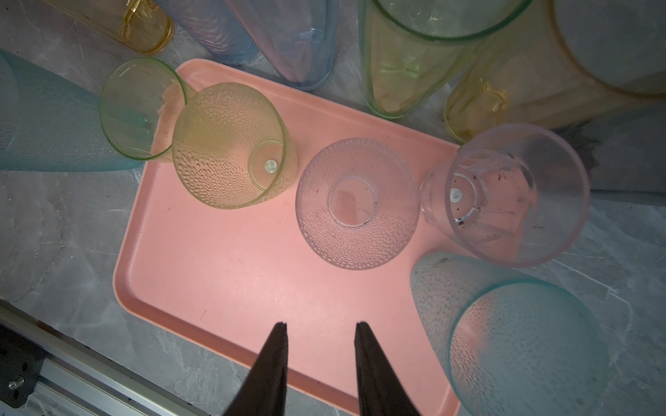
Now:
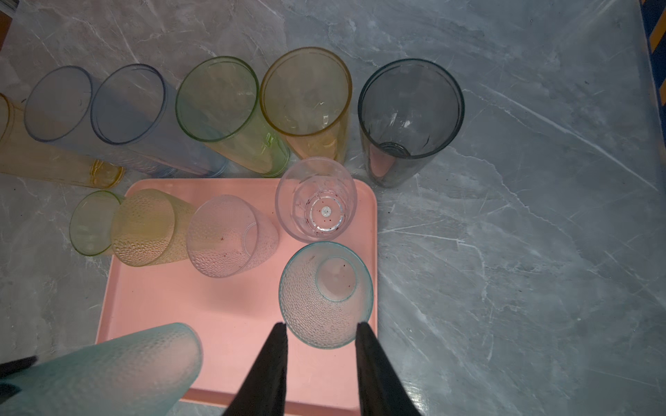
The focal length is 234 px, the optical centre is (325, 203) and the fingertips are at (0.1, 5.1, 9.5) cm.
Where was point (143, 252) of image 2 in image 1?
[210, 179]
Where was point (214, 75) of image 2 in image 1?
out of view
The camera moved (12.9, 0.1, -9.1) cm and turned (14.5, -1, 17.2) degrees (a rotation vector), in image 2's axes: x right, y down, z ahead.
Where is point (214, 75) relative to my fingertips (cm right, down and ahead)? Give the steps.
Same point in image 1: out of view, so can't triangulate
Depth by eye ≈ 23.3 cm
Right of the camera ≈ -11.1 cm
Down from the camera ≈ -11.9 cm
From the fingertips = (right, down, depth) − fingertips = (-11.1, -11.9, 23.3) − (0.1, 5.1, 9.5) = (-11.2, -17.0, 13.8) cm
If I closed now, would that point be between the fingertips? no
